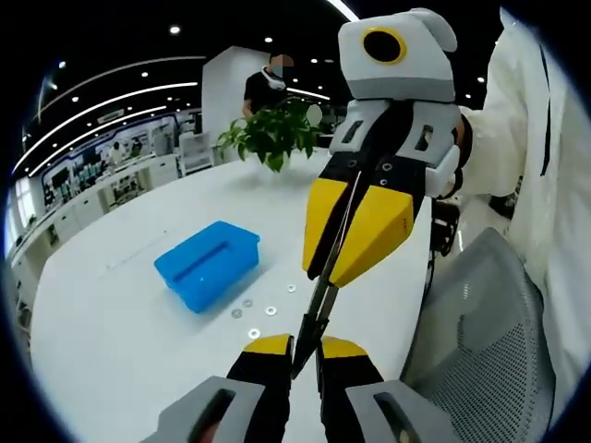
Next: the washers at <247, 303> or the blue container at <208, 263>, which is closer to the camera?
The washers
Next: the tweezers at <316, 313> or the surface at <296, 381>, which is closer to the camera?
The tweezers at <316, 313>
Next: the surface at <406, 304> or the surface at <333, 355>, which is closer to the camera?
The surface at <333, 355>
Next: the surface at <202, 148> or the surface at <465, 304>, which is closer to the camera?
The surface at <465, 304>
